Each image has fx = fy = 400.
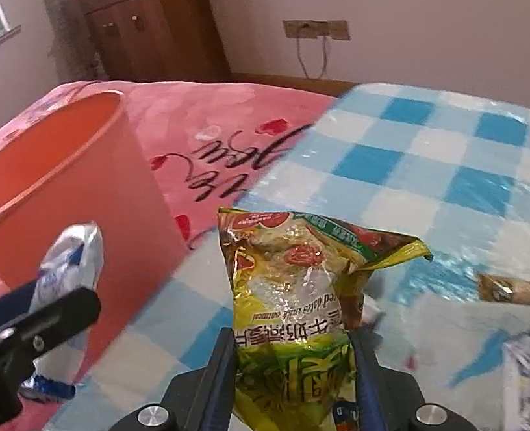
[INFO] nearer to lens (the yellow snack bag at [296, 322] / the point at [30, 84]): yellow snack bag at [296, 322]
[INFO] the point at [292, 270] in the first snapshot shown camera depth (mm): 121
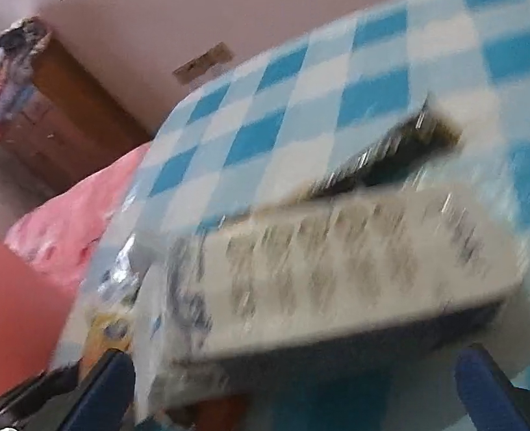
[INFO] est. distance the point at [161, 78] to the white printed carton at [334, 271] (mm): 1958
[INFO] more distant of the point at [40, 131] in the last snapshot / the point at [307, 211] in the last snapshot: point at [40, 131] in the last snapshot
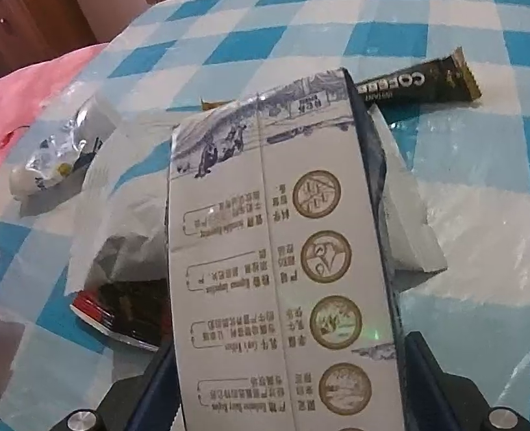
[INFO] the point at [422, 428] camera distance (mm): 81
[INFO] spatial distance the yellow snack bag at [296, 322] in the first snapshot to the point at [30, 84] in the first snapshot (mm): 2888
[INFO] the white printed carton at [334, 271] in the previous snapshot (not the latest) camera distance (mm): 137
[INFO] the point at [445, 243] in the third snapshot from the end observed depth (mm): 285
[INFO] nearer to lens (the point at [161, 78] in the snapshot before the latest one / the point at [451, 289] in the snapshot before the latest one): point at [451, 289] in the snapshot before the latest one
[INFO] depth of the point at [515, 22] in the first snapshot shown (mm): 1041
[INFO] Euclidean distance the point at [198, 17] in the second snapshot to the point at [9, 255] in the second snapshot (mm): 1425
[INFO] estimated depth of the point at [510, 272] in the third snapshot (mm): 130
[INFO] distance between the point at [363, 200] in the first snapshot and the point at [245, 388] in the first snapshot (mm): 262
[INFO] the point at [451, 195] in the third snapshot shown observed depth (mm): 159
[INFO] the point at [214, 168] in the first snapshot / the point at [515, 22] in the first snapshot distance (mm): 1151
